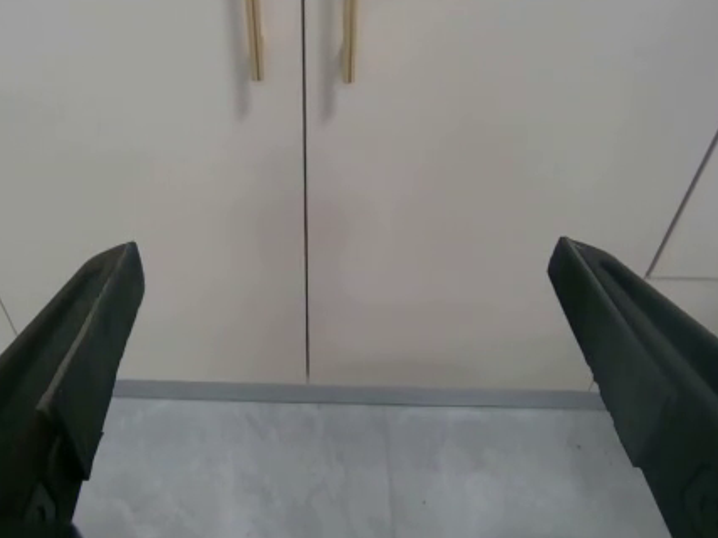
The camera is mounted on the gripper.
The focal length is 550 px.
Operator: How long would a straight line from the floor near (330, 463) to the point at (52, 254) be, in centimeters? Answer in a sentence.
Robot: I'd say 47 cm.
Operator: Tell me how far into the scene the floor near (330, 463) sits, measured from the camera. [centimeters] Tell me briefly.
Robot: 79 cm from the camera.
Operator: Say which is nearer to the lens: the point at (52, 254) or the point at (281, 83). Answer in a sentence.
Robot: The point at (281, 83) is nearer the lens.
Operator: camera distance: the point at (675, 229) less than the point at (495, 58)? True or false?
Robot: False
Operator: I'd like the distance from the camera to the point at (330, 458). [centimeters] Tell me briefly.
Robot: About 80 cm.
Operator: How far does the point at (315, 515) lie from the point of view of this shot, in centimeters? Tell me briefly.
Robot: Somewhere near 73 cm.
